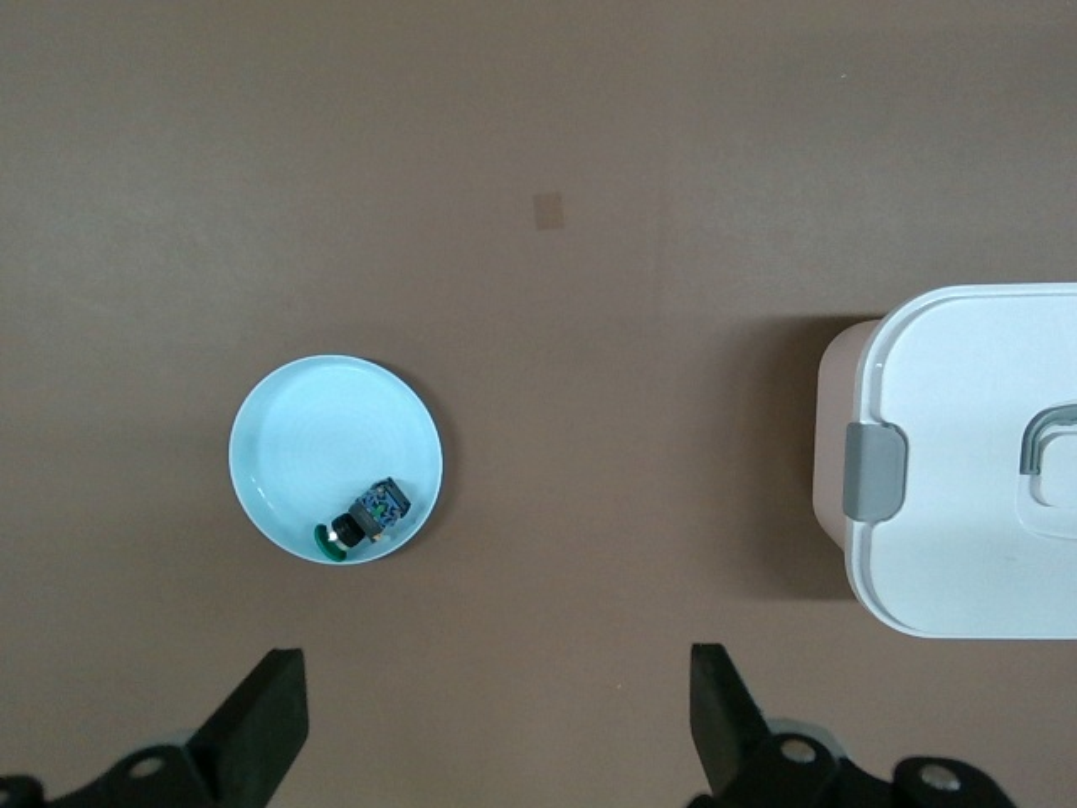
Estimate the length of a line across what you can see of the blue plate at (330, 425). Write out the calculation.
True size ≈ 18.5 cm
Edges: (229, 459), (441, 459)
Size in pixels = 441 - 229 = 212 px
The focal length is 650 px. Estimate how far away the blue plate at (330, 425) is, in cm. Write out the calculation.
Depth = focal length × true size / size in pixels = 650 × 18.5 / 212 = 56.7 cm
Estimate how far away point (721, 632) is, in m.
0.599
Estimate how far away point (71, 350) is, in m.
0.572
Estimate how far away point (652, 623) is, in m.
0.599
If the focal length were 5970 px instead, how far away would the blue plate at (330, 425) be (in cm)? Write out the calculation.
Depth = focal length × true size / size in pixels = 5970 × 18.5 / 212 = 521.0 cm
